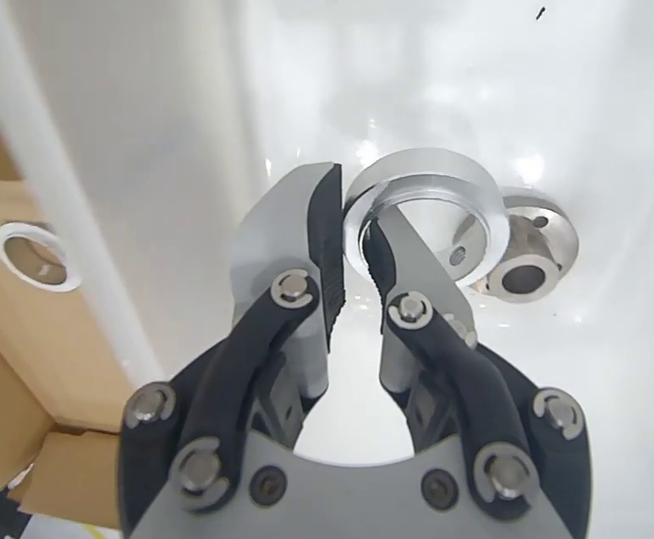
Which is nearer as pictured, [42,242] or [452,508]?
[452,508]

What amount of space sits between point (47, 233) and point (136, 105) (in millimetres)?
151

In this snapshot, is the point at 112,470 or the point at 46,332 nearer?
the point at 46,332

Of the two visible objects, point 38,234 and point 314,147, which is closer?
point 314,147

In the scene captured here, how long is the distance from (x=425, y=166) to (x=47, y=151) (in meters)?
0.09

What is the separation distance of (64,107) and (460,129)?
133mm

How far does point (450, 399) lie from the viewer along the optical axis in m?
0.08

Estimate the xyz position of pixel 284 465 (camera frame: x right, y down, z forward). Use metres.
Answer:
(-0.006, 0.030, 0.067)

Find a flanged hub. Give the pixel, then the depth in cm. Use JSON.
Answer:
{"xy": [533, 261], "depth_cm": 16.5}

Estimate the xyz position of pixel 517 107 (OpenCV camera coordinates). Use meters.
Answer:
(0.074, -0.062, 0.144)

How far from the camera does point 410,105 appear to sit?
5.89 inches

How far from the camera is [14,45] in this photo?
62 millimetres

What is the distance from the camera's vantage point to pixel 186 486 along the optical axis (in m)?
0.06

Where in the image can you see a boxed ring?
(35, 258)

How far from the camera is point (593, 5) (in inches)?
4.60

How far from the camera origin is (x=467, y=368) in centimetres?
7.9

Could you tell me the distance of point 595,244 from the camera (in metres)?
0.18

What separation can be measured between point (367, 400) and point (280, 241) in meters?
0.22

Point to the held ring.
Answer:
[435, 176]

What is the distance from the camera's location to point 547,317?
220mm
